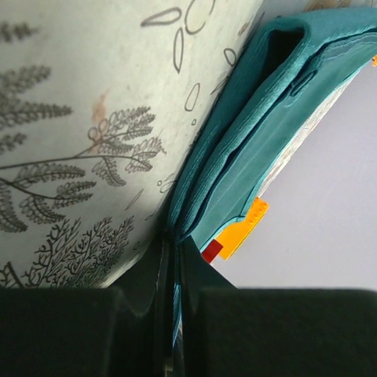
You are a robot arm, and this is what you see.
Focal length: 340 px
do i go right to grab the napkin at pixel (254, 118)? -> Yes
